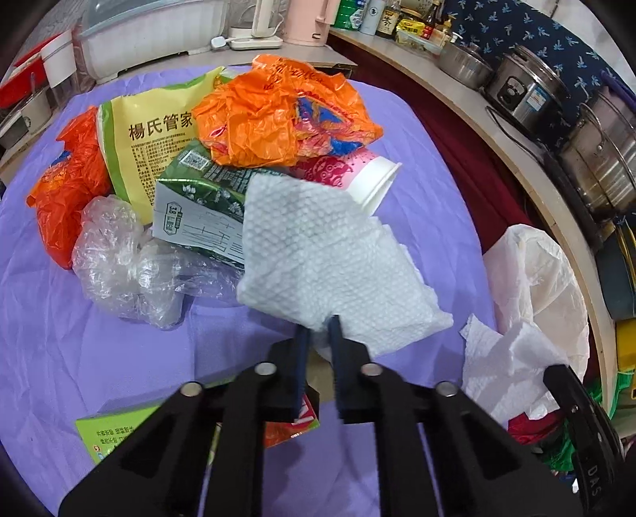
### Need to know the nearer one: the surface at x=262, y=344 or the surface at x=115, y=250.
For the surface at x=262, y=344 versus the surface at x=115, y=250, closer to the camera is the surface at x=115, y=250.

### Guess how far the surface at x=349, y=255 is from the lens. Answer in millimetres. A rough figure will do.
The depth of the surface at x=349, y=255 is 120 mm.

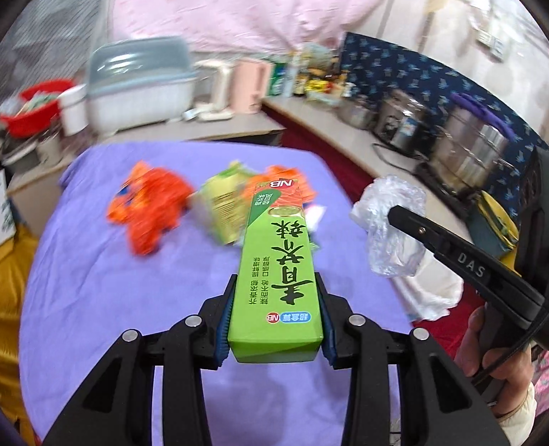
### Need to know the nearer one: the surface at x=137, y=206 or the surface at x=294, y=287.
For the surface at x=137, y=206 versus the surface at x=294, y=287, closer to the camera is the surface at x=294, y=287.

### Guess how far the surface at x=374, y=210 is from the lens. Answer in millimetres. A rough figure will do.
The depth of the surface at x=374, y=210 is 189 mm.

